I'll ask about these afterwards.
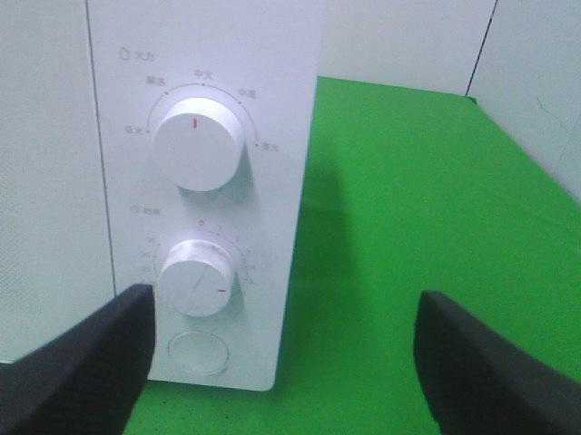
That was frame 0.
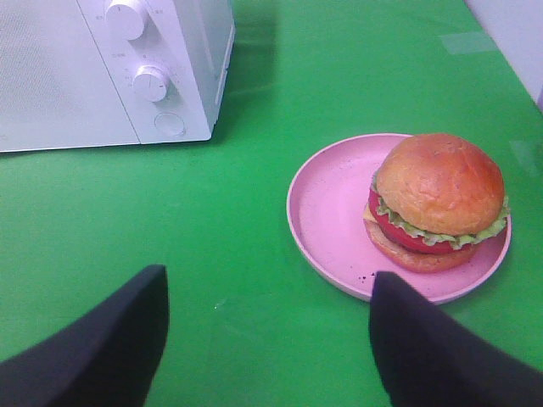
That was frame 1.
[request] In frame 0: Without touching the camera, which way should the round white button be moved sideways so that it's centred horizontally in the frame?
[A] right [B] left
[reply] A
